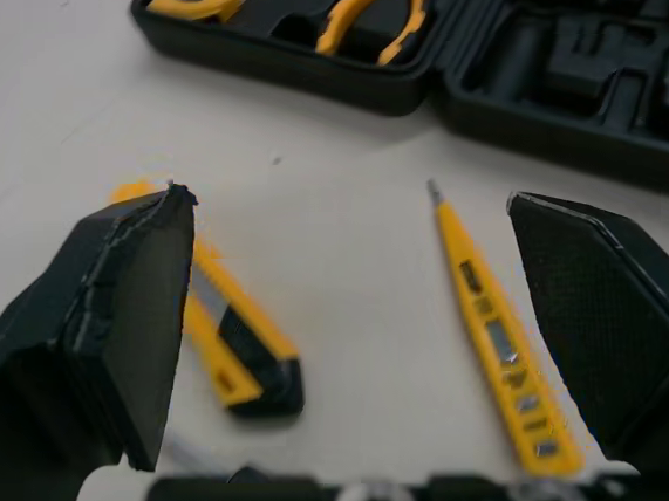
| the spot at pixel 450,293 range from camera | 7.8in |
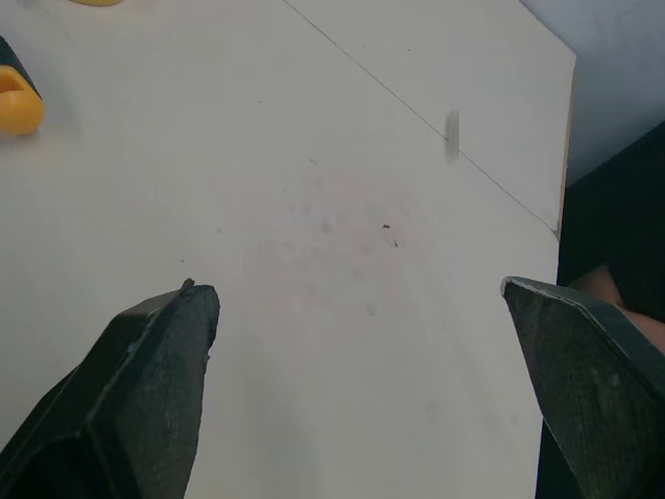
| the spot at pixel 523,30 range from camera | 20.3in |
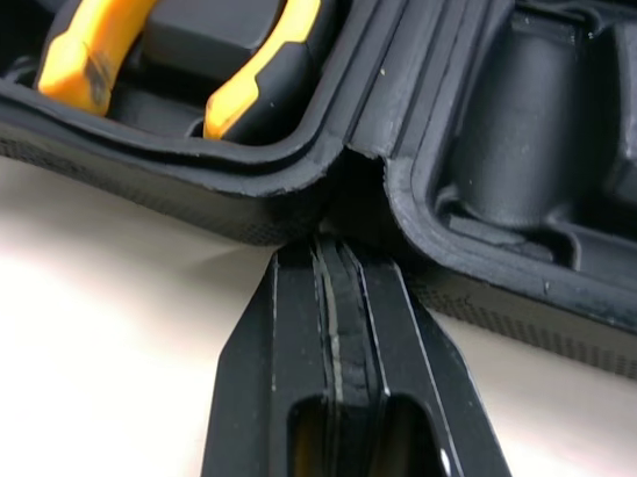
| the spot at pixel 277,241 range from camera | 3.6in |
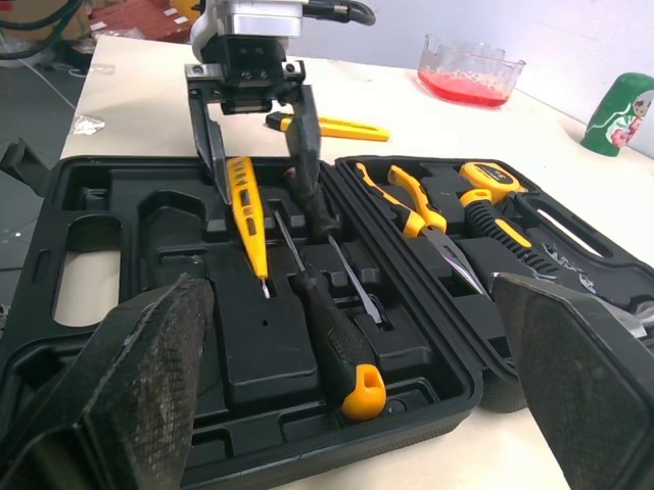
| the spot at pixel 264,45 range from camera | 9.7in |
